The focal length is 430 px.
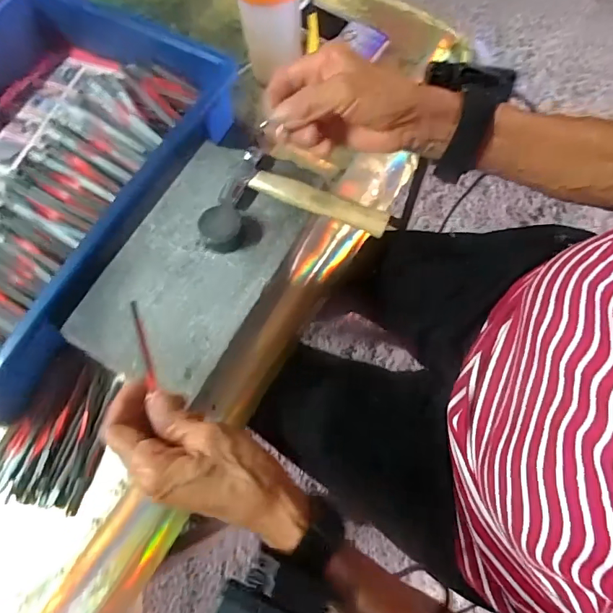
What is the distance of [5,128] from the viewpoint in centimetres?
51.9

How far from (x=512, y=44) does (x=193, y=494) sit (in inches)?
58.46

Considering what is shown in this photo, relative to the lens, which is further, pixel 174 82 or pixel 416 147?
pixel 174 82

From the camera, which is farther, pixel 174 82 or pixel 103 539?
pixel 174 82

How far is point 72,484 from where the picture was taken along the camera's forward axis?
0.37 metres

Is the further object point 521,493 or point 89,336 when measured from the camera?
point 89,336

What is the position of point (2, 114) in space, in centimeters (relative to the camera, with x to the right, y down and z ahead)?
(-35.7, -22.4, 52.9)

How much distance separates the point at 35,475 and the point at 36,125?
15.48 inches

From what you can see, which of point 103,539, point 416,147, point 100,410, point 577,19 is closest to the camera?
point 416,147

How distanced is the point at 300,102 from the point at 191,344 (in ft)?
0.67

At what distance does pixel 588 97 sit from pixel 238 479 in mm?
1418

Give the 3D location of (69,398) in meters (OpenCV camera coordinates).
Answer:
(-0.214, 0.084, 0.394)

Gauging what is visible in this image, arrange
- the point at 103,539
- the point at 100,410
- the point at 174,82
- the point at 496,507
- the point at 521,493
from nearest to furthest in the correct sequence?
the point at 521,493
the point at 496,507
the point at 103,539
the point at 100,410
the point at 174,82

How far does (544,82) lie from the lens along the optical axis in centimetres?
121.3

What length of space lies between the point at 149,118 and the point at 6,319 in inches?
9.38

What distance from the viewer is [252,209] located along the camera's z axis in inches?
16.00

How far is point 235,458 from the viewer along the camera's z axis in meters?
0.24

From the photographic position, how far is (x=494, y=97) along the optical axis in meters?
0.32

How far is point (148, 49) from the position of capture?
0.48 m

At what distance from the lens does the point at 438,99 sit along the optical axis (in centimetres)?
30.4

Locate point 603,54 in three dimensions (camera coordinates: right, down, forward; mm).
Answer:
(838, -709, 1239)

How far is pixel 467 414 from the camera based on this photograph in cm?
32.4

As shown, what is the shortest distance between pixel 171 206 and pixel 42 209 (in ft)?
0.41
